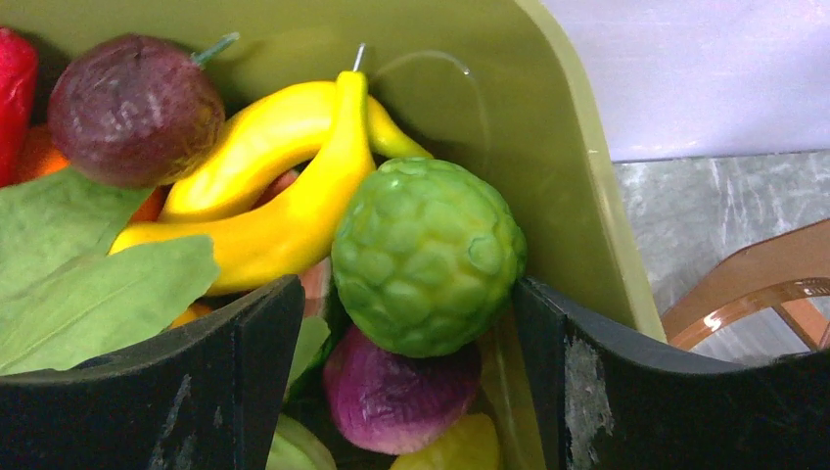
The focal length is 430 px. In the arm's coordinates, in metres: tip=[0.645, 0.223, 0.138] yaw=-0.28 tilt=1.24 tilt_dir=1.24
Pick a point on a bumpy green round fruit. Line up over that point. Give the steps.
Bumpy green round fruit: at (426, 255)
Going straight down, the gripper lands at: (406, 286)
Gap right in the picture ≈ 0.004 m
Gap up in the picture ≈ 0.004 m
Picture right, in the arm's axes = (cos(yaw), sin(yaw)) = (cos(-0.28), sin(-0.28)) = (0.961, -0.276)
Picture up, in the arm's axes = (-sin(yaw), cos(yaw)) = (0.276, 0.961)
Move = gap right · picture right + gap up · picture up = 0.004 · (0.961, -0.276) + 0.004 · (0.276, 0.961) = (0.005, 0.003) m
Target = tip + move = (0.645, 0.223) + (0.005, 0.003) = (0.650, 0.226) m
Length of the move = √(0.005² + 0.003²) = 0.006 m
Lined up to begin with (within 0.02 m)? 0.006 < 0.02, so yes
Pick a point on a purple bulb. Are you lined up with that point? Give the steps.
Purple bulb: at (396, 392)
Going straight down, the gripper lands at: (406, 286)
Gap right in the picture ≈ 0.000 m
Gap up in the picture ≈ -0.034 m
Picture right, in the arm's axes = (cos(yaw), sin(yaw)) = (cos(-0.28), sin(-0.28)) = (0.961, -0.276)
Picture up, in the arm's axes = (-sin(yaw), cos(yaw)) = (0.276, 0.961)
Move = gap right · picture right + gap up · picture up = 0.000 · (0.961, -0.276) + (-0.034) · (0.276, 0.961) = (-0.009, -0.033) m
Target = tip + move = (0.645, 0.223) + (-0.009, -0.033) = (0.636, 0.190) m
Length of the move = √((-0.009)² + (-0.033)²) = 0.034 m
Lined up (within 0.02 m)? 0.034 ≥ 0.02, so no
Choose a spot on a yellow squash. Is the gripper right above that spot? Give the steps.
Yellow squash: at (284, 196)
Going straight down, the gripper lands at: (406, 286)
Gap right in the picture ≈ -0.051 m
Gap up in the picture ≈ 0.044 m
Picture right, in the arm's axes = (cos(yaw), sin(yaw)) = (cos(-0.28), sin(-0.28)) = (0.961, -0.276)
Picture up, in the arm's axes = (-sin(yaw), cos(yaw)) = (0.276, 0.961)
Move = gap right · picture right + gap up · picture up = -0.051 · (0.961, -0.276) + 0.044 · (0.276, 0.961) = (-0.037, 0.056) m
Target = tip + move = (0.645, 0.223) + (-0.037, 0.056) = (0.608, 0.279) m
Length of the move = √((-0.037)² + 0.056²) = 0.067 m
Lined up (within 0.02 m)? 0.067 ≥ 0.02, so no
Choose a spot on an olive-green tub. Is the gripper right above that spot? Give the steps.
Olive-green tub: at (558, 157)
Going straight down, the gripper lands at: (406, 286)
Gap right in the picture ≈ 0.048 m
Gap up in the picture ≈ 0.039 m
Picture right, in the arm's axes = (cos(yaw), sin(yaw)) = (cos(-0.28), sin(-0.28)) = (0.961, -0.276)
Picture up, in the arm's axes = (-sin(yaw), cos(yaw)) = (0.276, 0.961)
Move = gap right · picture right + gap up · picture up = 0.048 · (0.961, -0.276) + 0.039 · (0.276, 0.961) = (0.057, 0.024) m
Target = tip + move = (0.645, 0.223) + (0.057, 0.024) = (0.702, 0.247) m
Length of the move = √(0.057² + 0.024²) = 0.062 m
Lined up (within 0.02 m)? 0.062 ≥ 0.02, so no
